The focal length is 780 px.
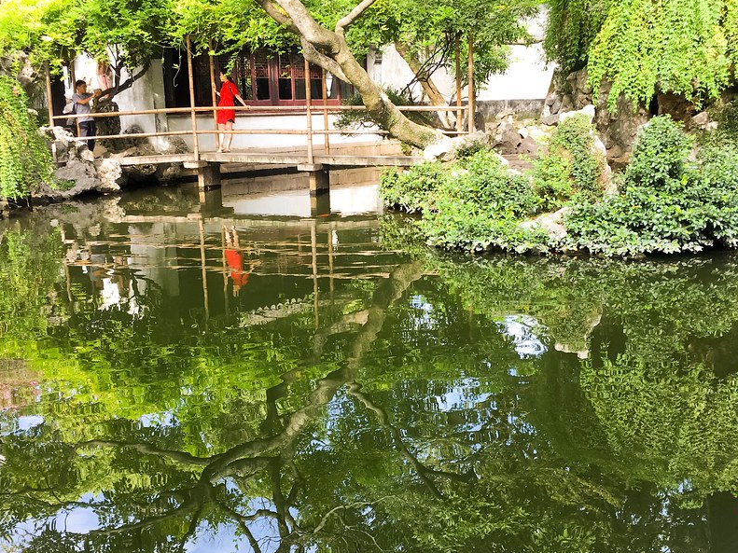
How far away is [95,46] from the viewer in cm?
1559

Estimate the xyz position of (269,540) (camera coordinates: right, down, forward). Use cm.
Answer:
(-47, 124, 366)

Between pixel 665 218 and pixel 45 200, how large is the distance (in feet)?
38.8

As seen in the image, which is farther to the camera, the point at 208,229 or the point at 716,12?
the point at 208,229

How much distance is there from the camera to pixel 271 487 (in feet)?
13.5

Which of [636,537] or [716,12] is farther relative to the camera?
[716,12]

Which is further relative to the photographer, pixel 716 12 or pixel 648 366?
pixel 716 12

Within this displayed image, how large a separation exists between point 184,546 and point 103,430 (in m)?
1.47

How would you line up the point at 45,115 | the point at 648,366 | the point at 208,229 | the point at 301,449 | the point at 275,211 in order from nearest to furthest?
the point at 301,449 → the point at 648,366 → the point at 208,229 → the point at 275,211 → the point at 45,115

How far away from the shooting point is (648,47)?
34.1ft

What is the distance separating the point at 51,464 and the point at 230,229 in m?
7.79

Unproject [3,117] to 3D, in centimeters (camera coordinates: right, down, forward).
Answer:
(-652, -283, 1401)

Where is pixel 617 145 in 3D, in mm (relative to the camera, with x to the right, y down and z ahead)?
(3702, -1947, 11484)

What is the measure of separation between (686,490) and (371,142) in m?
18.6

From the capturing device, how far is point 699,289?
768 centimetres

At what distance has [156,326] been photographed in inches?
273

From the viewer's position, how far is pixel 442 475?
165 inches

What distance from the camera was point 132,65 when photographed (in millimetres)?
16874

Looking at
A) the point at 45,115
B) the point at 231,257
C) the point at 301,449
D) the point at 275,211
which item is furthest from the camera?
the point at 45,115

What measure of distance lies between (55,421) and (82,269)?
4.75 metres

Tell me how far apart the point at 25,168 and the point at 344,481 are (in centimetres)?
1251

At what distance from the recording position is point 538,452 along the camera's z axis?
14.3 feet

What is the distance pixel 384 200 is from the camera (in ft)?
45.0
